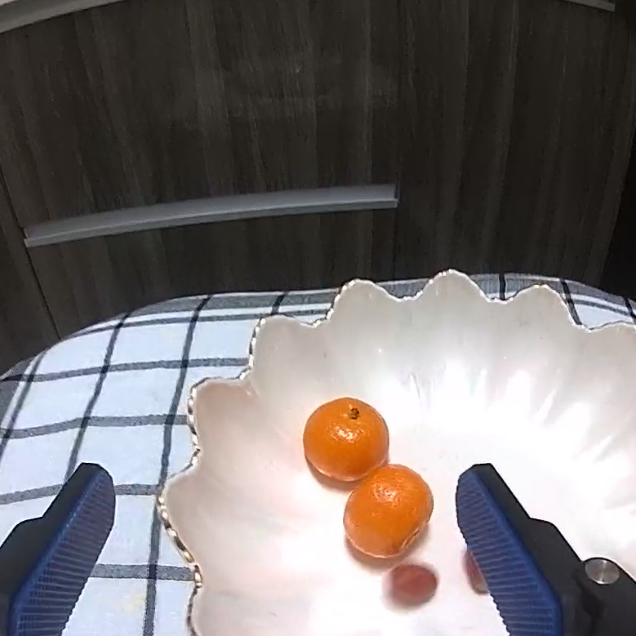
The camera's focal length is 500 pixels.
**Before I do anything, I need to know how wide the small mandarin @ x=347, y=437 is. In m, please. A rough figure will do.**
0.04

